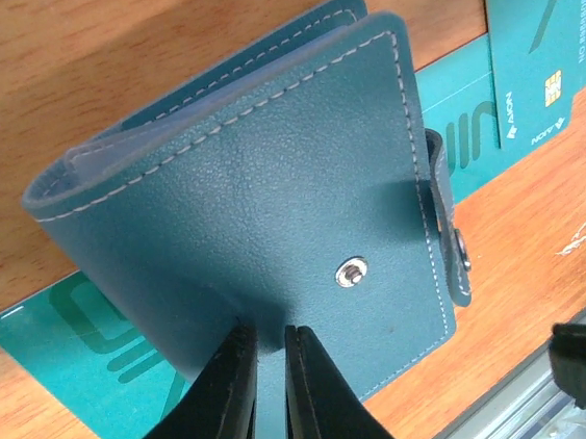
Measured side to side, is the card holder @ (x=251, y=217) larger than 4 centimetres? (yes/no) yes
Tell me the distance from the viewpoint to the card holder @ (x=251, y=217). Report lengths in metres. 0.077
